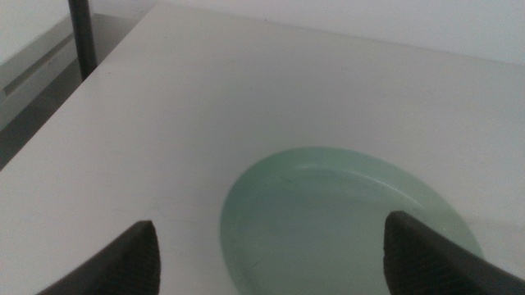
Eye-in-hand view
the mint green bowl at (344, 221) ahead of fingertips along the tool axis: 144mm.
remaining stroke from fingertips to the dark upright post at (79, 33): 283mm.
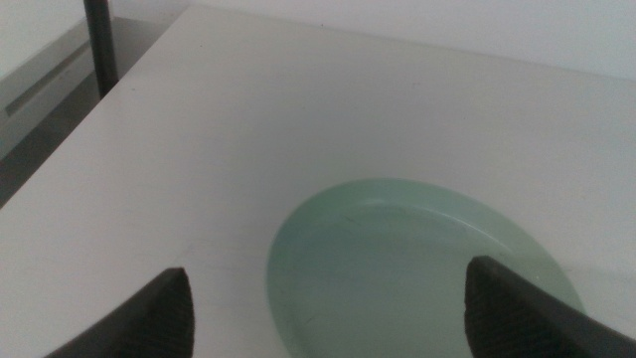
the dark post at (97, 40) ahead of fingertips along the tool axis: 289mm.
